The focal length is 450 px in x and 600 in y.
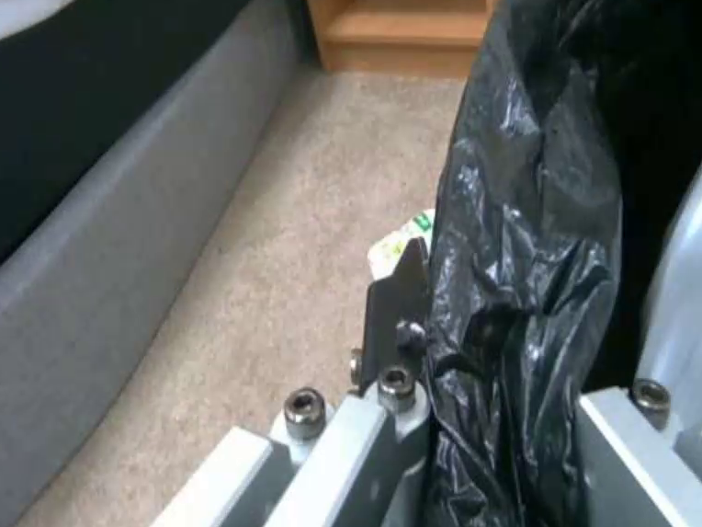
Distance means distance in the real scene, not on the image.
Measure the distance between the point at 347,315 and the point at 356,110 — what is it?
40.4cm

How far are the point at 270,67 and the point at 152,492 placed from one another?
0.633 meters

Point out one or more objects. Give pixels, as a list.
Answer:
- black liner (531, 248)

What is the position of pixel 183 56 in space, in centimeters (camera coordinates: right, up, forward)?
(-25.1, 23.3, 69.4)

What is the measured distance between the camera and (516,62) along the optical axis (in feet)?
0.421

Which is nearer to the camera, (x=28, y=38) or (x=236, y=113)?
(x=28, y=38)

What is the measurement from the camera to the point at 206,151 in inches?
28.76

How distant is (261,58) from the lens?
0.871 meters

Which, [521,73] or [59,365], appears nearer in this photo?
[521,73]

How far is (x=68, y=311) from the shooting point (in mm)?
543

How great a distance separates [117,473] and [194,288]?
0.223m

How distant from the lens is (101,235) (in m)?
0.575

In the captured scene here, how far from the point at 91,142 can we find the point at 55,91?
0.193 feet

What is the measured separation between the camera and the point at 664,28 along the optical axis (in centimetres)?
16.1

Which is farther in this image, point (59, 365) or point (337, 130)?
point (337, 130)

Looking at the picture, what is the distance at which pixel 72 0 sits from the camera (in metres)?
0.531

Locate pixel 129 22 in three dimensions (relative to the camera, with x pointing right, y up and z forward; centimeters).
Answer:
(-28.9, 23.6, 60.7)

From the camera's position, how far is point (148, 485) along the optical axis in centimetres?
50.8
